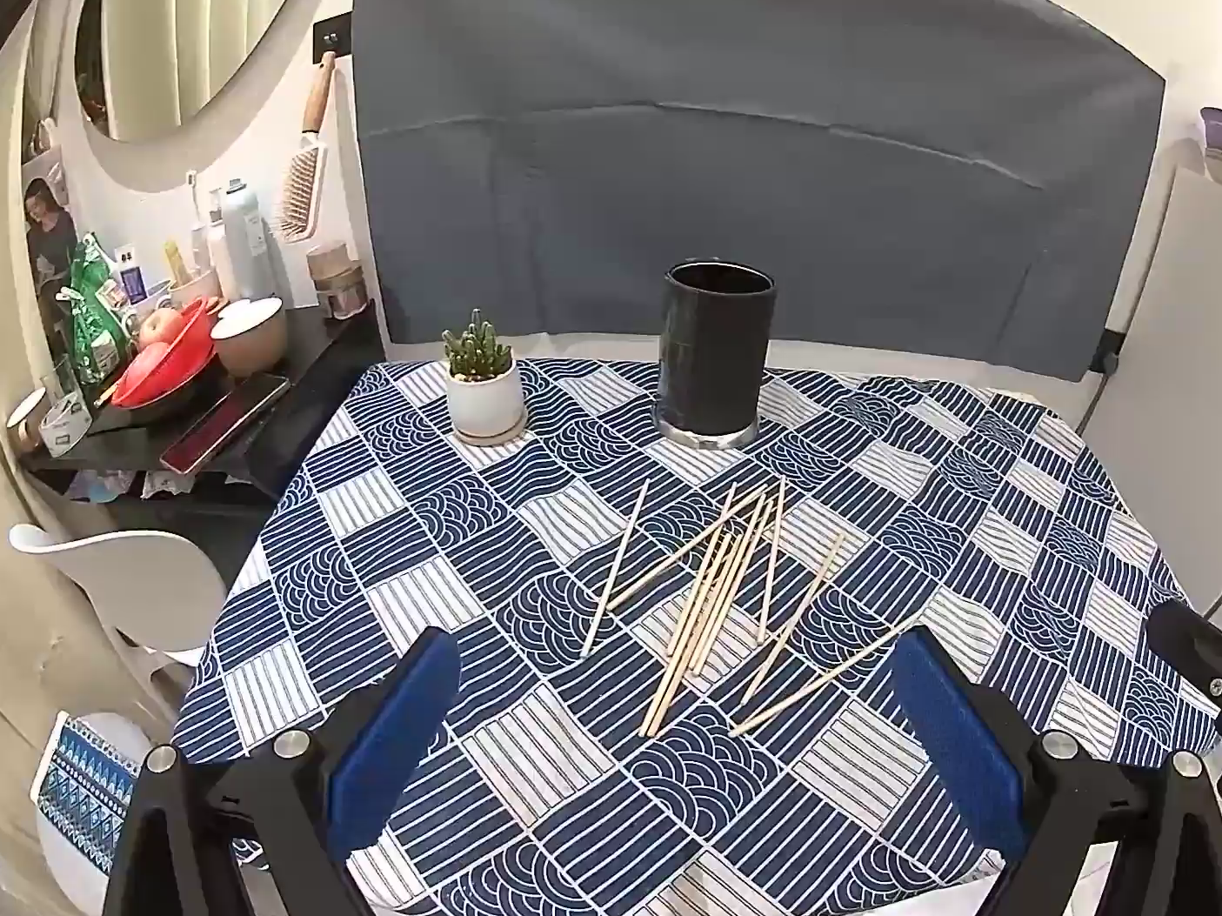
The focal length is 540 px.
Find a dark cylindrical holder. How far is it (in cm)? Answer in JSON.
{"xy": [717, 350], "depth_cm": 47.2}
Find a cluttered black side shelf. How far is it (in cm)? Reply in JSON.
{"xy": [307, 412], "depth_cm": 49.7}
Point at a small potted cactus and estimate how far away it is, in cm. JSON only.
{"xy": [481, 380], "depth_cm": 48.3}
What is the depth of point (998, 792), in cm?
6.2
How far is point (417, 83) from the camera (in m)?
0.45
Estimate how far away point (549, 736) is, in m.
0.30
